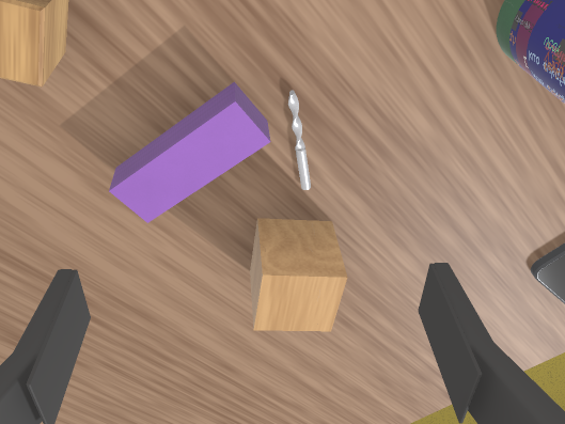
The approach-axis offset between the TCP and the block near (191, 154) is 11.5 centimetres.
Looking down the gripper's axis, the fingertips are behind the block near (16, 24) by 9.0 centimetres.
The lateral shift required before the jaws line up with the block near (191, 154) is 3.2 centimetres to the left.
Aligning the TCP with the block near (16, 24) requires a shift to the left.
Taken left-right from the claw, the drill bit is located 2.6 centimetres to the right.
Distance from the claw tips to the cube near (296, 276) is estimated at 13.0 centimetres.
